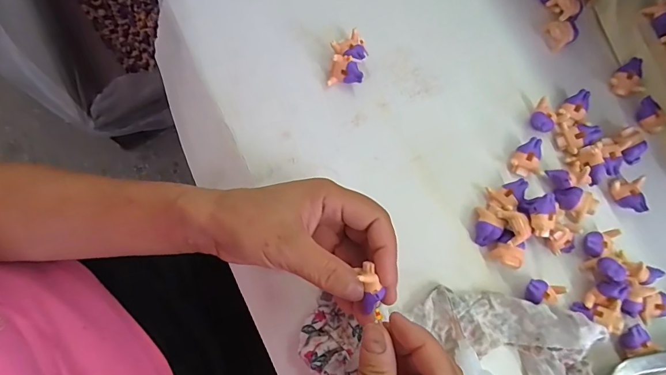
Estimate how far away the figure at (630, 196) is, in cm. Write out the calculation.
Edge pixels: (610, 181), (648, 210)
Physical span ≈ 3.9 cm
Span in the image = √((648 - 610)² + (210 - 181)²) = 48 px
Focal length ≈ 390 px
Distance from the camera = focal length × physical span / span in the image = 390 × 3.9 / 48 = 31.7 cm
